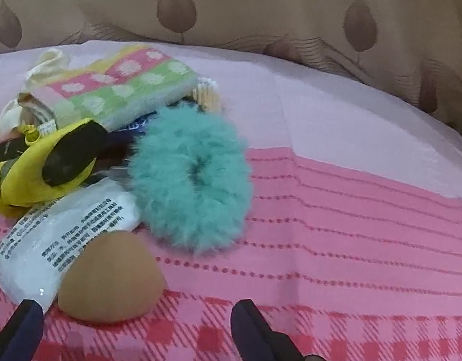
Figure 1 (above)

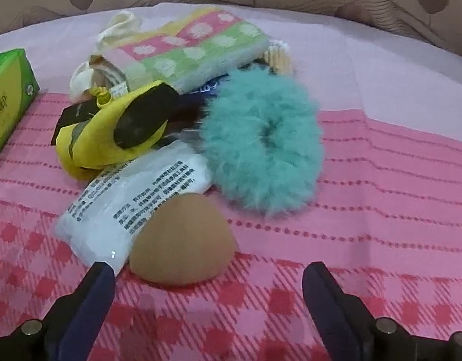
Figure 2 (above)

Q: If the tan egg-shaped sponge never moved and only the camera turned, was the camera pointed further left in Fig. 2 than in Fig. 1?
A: yes
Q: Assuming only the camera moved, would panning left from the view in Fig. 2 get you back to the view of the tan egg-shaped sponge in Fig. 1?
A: no
